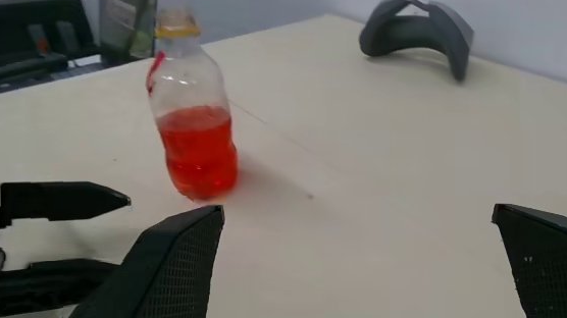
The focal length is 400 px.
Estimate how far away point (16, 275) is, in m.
0.204
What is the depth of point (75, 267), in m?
0.213
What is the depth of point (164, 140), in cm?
32.8
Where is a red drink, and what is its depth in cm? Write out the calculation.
Position in the image: (196, 134)
Edge pixels: (167, 160), (233, 144)
Size in the image = sqrt((233 - 167)**2 + (160 - 144)**2) = 68 px
Physical size ~ 5.7 cm
Depth = focal length * physical size / size in the image = 400 * 5.7 / 68 = 33.5 cm
